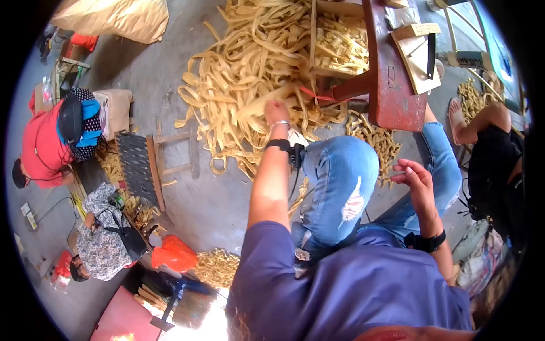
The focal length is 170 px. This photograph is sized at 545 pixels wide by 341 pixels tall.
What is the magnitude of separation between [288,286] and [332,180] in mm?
181

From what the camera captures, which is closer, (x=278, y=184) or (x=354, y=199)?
(x=354, y=199)

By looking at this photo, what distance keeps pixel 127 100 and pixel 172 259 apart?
115.5 centimetres

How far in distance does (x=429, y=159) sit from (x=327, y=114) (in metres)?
0.409

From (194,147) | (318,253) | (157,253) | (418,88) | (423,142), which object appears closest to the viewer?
(418,88)

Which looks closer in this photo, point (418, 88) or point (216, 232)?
point (418, 88)

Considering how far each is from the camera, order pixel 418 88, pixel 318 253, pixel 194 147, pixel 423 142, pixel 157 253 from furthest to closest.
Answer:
1. pixel 157 253
2. pixel 194 147
3. pixel 423 142
4. pixel 318 253
5. pixel 418 88

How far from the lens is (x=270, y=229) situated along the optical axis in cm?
26.3

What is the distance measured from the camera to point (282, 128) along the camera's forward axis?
442 millimetres

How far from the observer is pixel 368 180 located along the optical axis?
0.253 metres

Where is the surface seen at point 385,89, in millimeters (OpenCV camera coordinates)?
(184, -125, 214)

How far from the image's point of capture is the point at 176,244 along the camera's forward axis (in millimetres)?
1164

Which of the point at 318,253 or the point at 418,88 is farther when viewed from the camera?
the point at 318,253

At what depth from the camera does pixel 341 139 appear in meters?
0.278

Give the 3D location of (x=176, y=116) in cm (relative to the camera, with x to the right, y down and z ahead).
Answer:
(-47.2, -25.6, 76.0)

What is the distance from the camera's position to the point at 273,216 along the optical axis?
1.062ft

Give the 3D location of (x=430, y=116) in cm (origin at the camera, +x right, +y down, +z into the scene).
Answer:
(57.7, -18.2, 40.5)

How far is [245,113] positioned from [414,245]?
0.661m

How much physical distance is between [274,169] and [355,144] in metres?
0.176

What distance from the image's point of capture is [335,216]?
0.299 metres

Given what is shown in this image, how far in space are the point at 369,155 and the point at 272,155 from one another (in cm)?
21.0

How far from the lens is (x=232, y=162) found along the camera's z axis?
0.821 m

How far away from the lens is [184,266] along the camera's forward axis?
109.1 centimetres
